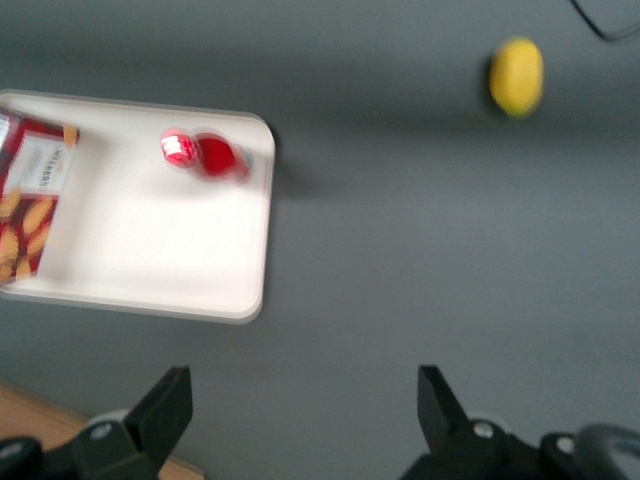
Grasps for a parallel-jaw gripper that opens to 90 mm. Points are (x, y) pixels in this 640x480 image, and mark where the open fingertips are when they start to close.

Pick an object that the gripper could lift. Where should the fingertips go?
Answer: [[480, 75], [545, 81]]

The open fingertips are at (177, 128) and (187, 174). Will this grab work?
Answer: Yes

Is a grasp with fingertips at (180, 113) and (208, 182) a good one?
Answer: Yes

